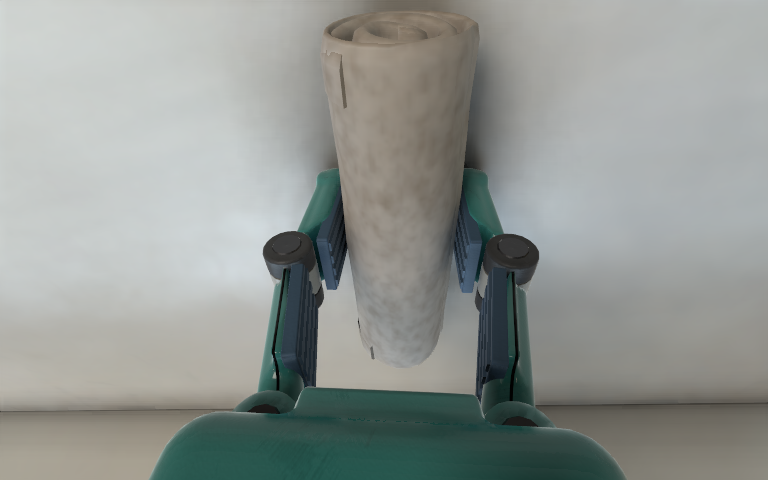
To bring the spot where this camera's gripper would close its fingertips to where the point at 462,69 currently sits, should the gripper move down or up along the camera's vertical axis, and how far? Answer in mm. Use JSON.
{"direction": "up", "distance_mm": 30}

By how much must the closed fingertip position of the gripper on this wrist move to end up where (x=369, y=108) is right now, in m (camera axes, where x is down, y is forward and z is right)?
(-0.020, -0.056, -0.010)

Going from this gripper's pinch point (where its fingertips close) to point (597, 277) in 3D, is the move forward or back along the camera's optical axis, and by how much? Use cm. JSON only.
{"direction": "forward", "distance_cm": 3.7}

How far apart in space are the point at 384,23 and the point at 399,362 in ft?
0.410

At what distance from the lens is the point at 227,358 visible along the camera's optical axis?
0.249 metres

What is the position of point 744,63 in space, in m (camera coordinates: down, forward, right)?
(-0.055, 0.108, 0.112)

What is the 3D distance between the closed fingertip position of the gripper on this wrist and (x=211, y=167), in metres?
0.082

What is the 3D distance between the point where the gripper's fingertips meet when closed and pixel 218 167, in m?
0.079

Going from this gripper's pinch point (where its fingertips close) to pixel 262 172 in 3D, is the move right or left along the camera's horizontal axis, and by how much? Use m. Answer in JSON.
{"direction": "left", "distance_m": 0.057}

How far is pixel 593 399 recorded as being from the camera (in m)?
0.254

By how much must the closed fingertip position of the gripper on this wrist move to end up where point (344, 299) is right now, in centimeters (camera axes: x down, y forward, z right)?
(4.4, 6.1, -2.9)

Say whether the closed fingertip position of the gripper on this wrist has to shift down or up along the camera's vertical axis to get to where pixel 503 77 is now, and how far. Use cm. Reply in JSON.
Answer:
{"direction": "up", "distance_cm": 4.4}

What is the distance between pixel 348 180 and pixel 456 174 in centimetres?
3.2

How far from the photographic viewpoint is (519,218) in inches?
5.99

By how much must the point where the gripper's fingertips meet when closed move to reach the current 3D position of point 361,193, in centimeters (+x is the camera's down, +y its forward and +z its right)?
(-0.3, -3.7, -1.3)

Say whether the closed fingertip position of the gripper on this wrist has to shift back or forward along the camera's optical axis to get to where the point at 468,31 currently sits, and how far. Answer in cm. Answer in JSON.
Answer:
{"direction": "back", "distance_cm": 5.7}

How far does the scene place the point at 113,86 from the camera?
0.126m

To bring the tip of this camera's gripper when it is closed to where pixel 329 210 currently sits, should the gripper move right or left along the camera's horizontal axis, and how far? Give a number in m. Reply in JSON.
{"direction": "left", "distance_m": 0.025}

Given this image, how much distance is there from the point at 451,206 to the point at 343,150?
37 millimetres

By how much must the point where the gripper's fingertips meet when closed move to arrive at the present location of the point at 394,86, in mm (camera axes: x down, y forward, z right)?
(-23, -61, -4)
